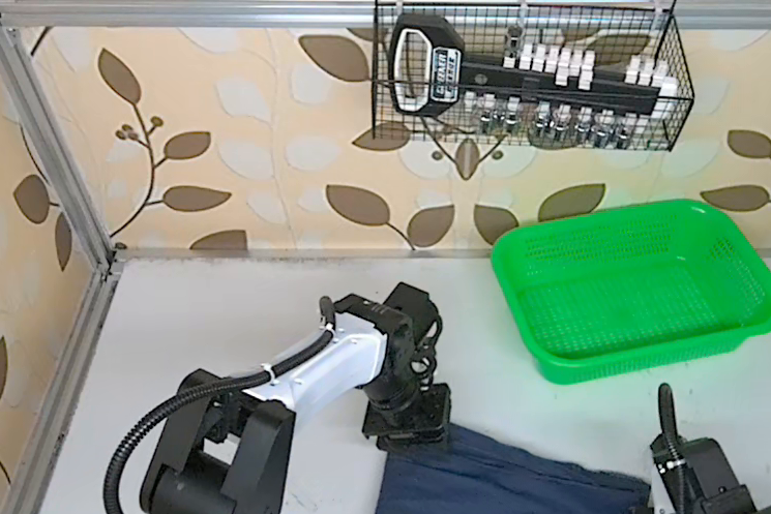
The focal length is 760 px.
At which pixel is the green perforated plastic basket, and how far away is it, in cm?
(598, 293), 117.4 cm
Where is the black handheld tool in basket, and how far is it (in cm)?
(430, 72), 86.7 cm
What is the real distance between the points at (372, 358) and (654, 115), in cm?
43.9
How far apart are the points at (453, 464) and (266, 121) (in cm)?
54.3
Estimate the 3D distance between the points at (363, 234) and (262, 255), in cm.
17.0
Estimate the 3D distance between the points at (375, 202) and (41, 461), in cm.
60.3
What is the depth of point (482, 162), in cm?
113.4
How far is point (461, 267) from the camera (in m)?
1.222
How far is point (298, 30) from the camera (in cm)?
98.2
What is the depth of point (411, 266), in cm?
122.5
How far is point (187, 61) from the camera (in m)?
0.996
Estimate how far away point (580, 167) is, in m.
1.145
